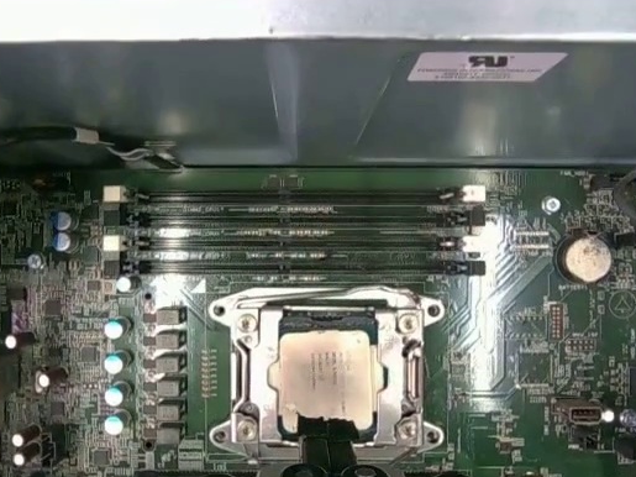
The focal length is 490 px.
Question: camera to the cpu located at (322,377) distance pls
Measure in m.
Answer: 0.209 m

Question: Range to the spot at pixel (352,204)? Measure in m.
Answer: 0.218 m

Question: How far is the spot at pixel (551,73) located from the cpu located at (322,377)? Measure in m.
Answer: 0.145 m

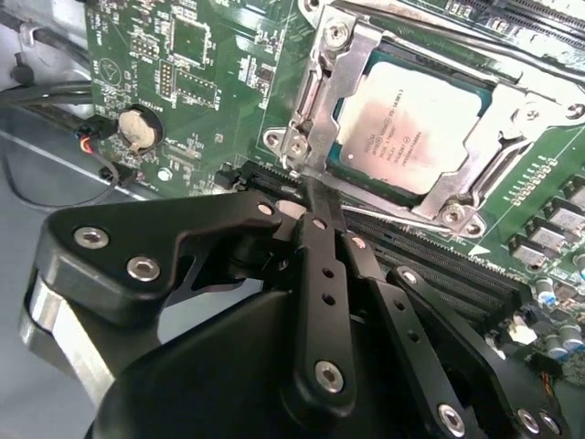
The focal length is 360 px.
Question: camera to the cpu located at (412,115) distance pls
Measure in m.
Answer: 0.128 m

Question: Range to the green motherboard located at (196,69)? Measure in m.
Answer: 0.155 m

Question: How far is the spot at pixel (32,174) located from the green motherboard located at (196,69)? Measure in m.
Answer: 0.116 m

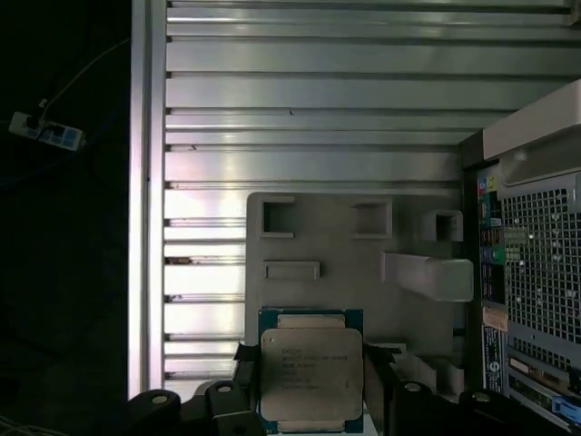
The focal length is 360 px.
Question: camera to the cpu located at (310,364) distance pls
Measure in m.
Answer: 0.149 m

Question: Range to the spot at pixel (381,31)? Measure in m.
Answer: 0.393 m

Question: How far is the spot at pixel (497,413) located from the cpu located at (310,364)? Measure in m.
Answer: 0.071 m

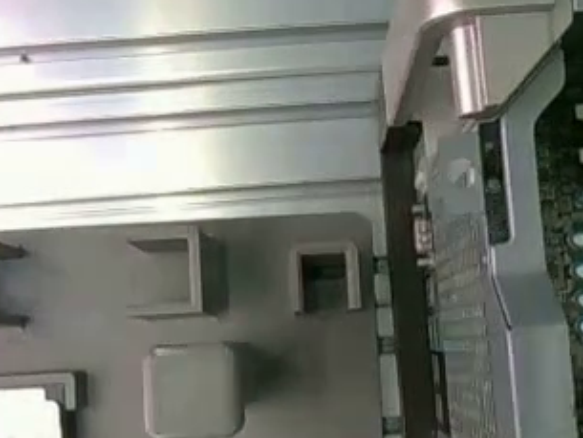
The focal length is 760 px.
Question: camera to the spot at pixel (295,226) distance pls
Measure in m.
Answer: 0.374 m

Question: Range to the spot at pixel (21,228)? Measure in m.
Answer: 0.381 m

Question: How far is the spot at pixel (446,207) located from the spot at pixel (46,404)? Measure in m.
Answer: 0.205 m

